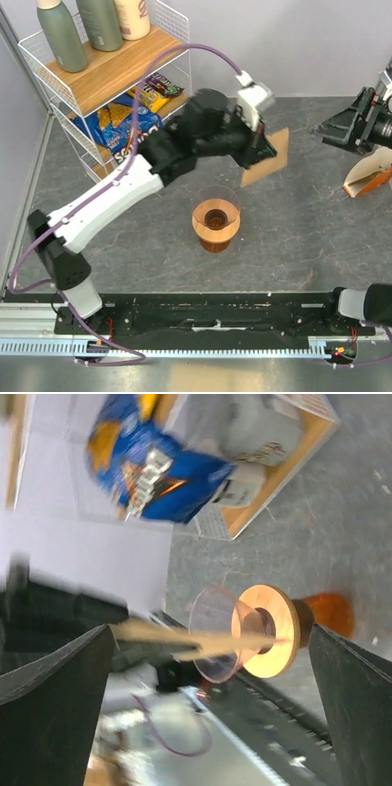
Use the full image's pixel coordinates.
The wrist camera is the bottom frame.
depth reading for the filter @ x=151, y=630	233 mm.
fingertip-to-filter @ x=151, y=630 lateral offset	Left 40 mm.
